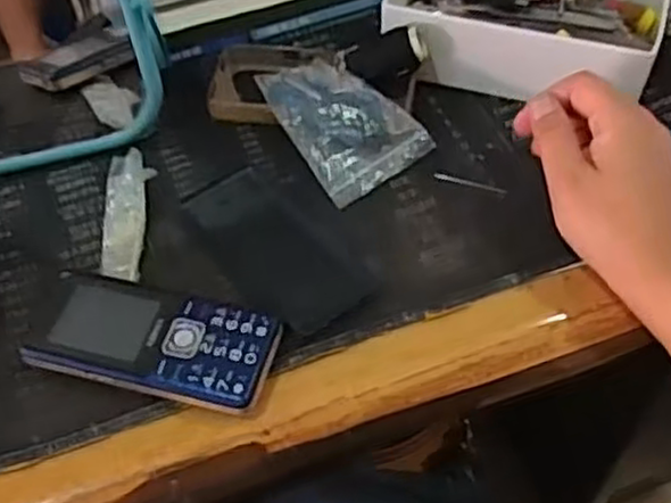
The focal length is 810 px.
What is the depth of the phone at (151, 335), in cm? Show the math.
Edges: (38, 326), (266, 381)
Physical size across the line of sight: about 12.4 cm
Size in pixels = sqrt((266 - 38)^2 + (381 - 326)^2) = 235 px
Distance from the camera = focal length * physical size / size in pixels = 810 * 12.4 / 235 = 42.7 cm
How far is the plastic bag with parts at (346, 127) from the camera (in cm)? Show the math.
Edges: (281, 69), (366, 195)
Physical size across the line of sight: about 9.5 cm
Size in pixels = sqrt((366 - 281)^2 + (195 - 69)^2) = 152 px
Distance from the camera = focal length * physical size / size in pixels = 810 * 9.5 / 152 = 50.6 cm
